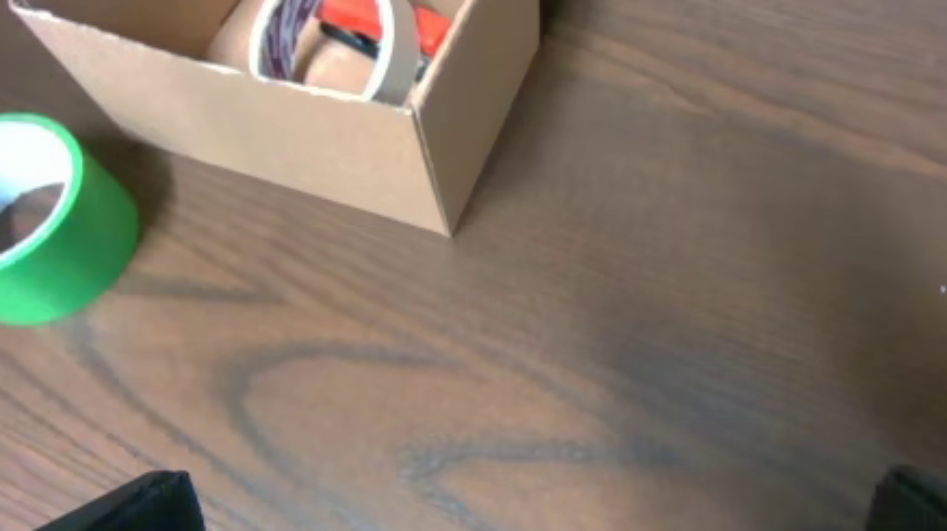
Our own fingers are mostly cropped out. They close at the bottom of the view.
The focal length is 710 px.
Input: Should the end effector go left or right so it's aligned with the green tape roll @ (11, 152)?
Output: Left.
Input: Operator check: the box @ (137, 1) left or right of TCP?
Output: Left.
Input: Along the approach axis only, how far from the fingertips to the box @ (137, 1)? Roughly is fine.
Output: Roughly 30 centimeters.
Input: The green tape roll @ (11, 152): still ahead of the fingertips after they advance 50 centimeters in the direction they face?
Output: No.
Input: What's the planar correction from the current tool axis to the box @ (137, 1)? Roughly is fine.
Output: 20 centimeters left / 5 centimeters up.
